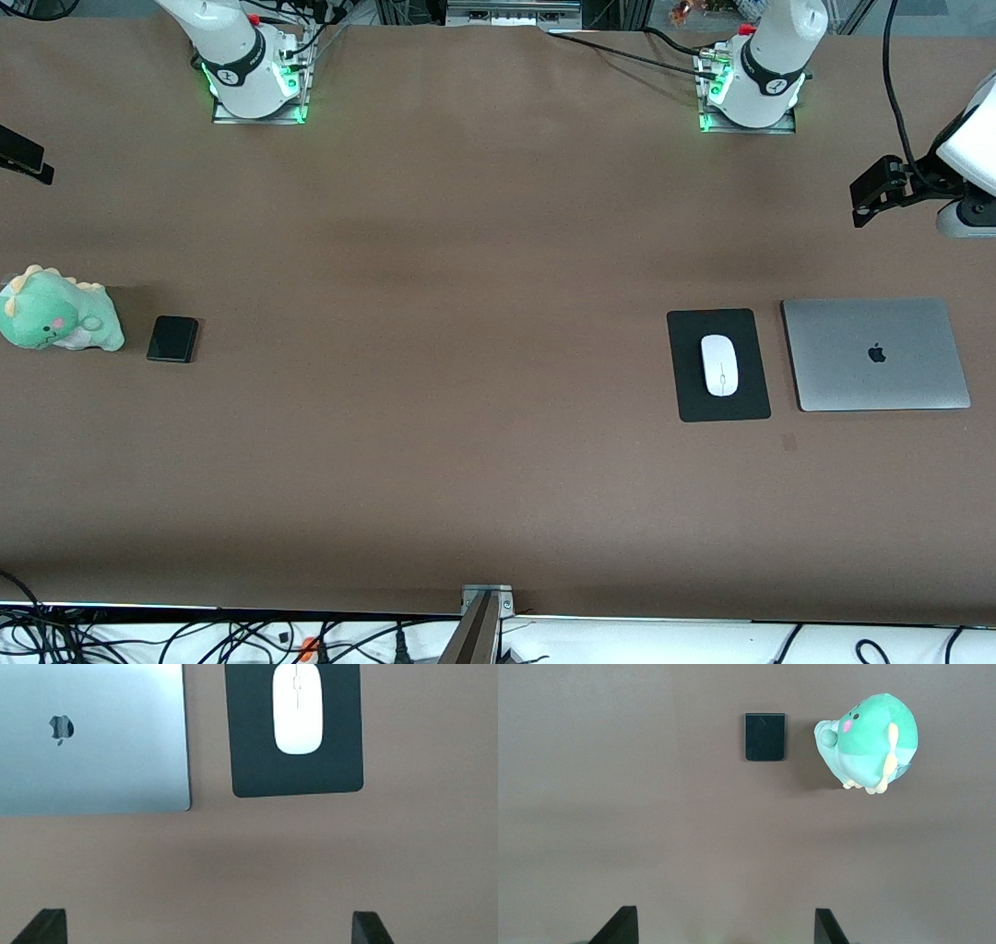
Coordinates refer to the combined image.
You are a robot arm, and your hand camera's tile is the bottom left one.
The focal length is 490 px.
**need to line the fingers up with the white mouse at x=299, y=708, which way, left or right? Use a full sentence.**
To bring the tool in line with the white mouse at x=299, y=708, nudge it right.

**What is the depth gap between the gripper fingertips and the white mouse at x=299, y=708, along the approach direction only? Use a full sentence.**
The remaining forward travel before the fingers are even with the white mouse at x=299, y=708 is 17.1 inches.

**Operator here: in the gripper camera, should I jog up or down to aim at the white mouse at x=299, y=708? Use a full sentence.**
To face the white mouse at x=299, y=708 head-on, the arm should shift in its camera frame up.

